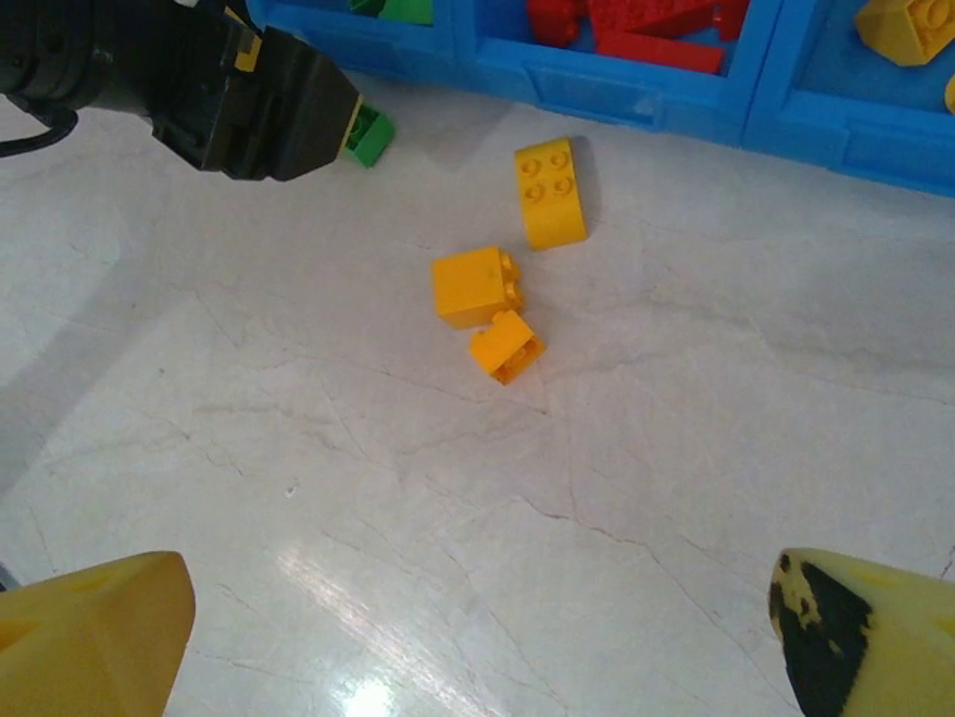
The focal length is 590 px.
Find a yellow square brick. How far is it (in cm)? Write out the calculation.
Pixel: (509, 347)
Endpoints: (483, 368), (527, 324)
Span in pixels = √((527 - 483)² + (368 - 324)²) = 62 px
True span ≈ 3.1 cm
Depth = focal length × true span / span in pixels = 590 × 3.1 / 62 = 29.5 cm
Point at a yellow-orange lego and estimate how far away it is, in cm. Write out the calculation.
Pixel: (548, 193)
Endpoints: (540, 145), (558, 245)
Span in pixels = √((558 - 540)² + (245 - 145)²) = 102 px
True span ≈ 5.7 cm
Depth = focal length × true span / span in pixels = 590 × 5.7 / 102 = 33.0 cm
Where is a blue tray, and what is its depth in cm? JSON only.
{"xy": [837, 108], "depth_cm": 24.5}
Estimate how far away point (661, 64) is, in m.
0.30
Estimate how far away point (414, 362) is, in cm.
34.3
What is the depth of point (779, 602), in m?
0.09
